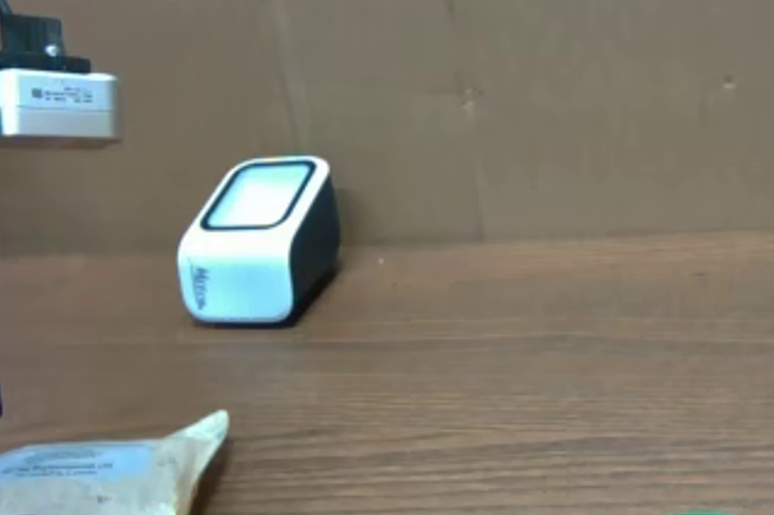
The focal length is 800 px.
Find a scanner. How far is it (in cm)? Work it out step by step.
Position in the image: (257, 240)
Opposite edges: (179, 241), (338, 241)
Apparent size = 338 − 179 = 159 px
Actual size ≈ 11.7 cm
Depth = focal length × actual size / apparent size = 800 × 11.7 / 159 = 58.9 cm
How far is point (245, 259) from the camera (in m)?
0.54
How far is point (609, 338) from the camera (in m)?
0.49
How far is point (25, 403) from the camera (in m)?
0.51
